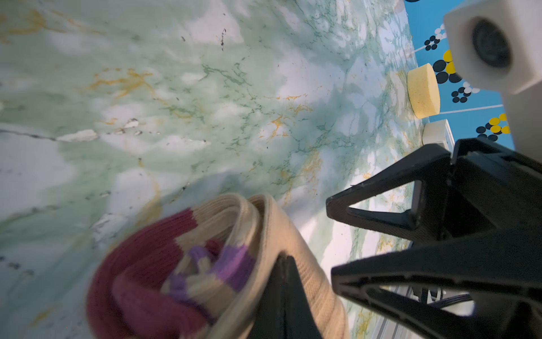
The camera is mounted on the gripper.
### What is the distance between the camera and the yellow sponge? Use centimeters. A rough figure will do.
38

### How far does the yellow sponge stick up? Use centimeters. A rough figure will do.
4

